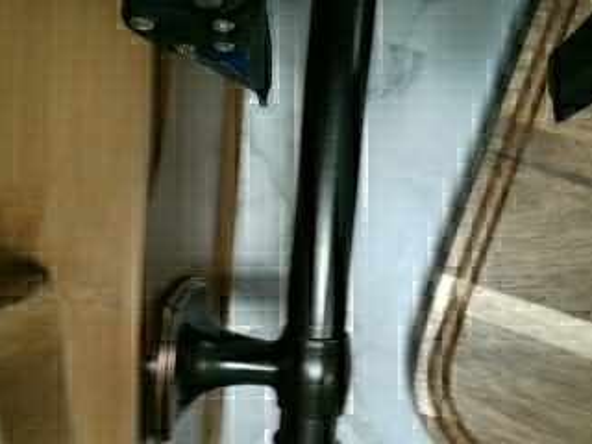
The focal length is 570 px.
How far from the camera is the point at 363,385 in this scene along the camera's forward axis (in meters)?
0.28

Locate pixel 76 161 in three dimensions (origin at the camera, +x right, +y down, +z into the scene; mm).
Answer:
(-56, -15, 147)

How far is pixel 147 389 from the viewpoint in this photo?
17.4 cm

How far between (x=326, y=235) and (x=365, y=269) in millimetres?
87

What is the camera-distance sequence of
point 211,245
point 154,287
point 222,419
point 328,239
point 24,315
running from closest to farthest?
point 24,315, point 154,287, point 328,239, point 211,245, point 222,419

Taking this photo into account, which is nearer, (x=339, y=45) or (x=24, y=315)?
(x=24, y=315)

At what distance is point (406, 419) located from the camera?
276 millimetres

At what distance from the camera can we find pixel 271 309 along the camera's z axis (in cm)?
27.6

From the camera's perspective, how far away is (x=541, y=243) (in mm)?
248

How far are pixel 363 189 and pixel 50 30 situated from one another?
0.16m

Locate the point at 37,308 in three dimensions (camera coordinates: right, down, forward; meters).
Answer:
(-0.064, 0.021, 0.143)

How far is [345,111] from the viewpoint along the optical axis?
0.19 meters

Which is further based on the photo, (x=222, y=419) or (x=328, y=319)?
(x=222, y=419)

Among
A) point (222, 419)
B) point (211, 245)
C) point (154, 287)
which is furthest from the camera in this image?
point (222, 419)

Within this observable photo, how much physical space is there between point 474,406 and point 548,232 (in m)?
0.08

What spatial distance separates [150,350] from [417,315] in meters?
0.14

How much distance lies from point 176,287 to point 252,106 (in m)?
0.11

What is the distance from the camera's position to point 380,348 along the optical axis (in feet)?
0.90

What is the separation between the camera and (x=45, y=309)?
14.6cm

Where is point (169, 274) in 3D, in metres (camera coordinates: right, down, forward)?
(-0.040, 0.017, 0.179)

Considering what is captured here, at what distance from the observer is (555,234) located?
0.25m

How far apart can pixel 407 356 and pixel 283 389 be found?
97mm

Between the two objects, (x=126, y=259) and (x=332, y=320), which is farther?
(x=332, y=320)
